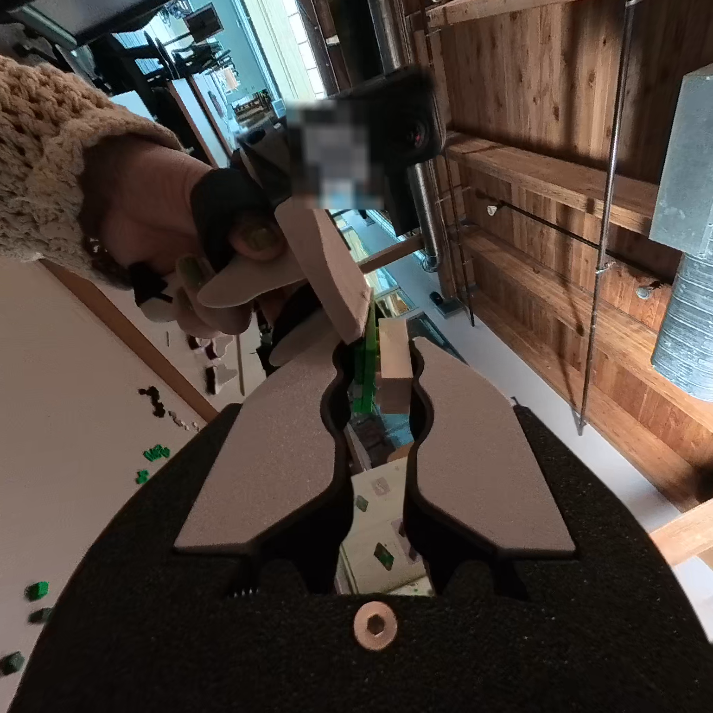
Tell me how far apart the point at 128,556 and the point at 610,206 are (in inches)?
129.70

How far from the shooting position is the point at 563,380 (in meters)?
4.526

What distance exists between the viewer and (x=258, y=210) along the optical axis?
0.144 metres

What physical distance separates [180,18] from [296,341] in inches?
196.46

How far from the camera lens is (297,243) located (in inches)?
4.98

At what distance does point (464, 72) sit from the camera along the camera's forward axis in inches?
166.35

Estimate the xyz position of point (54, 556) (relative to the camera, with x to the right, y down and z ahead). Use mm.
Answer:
(-268, 180, 347)

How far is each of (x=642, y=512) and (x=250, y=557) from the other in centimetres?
447.2

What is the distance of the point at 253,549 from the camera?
0.063 metres

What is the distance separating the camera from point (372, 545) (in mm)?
551

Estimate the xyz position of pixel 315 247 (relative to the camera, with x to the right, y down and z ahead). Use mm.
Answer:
(-12, -35, 123)

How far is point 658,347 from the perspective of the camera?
2.069 metres

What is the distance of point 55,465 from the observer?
1.293 ft

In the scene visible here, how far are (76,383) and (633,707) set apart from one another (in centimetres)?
57.0

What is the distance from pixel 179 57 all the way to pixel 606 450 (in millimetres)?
5686

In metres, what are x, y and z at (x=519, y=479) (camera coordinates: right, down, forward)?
(0.033, 0.025, 0.072)

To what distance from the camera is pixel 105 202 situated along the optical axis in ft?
0.613

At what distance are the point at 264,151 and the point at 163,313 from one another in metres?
0.103
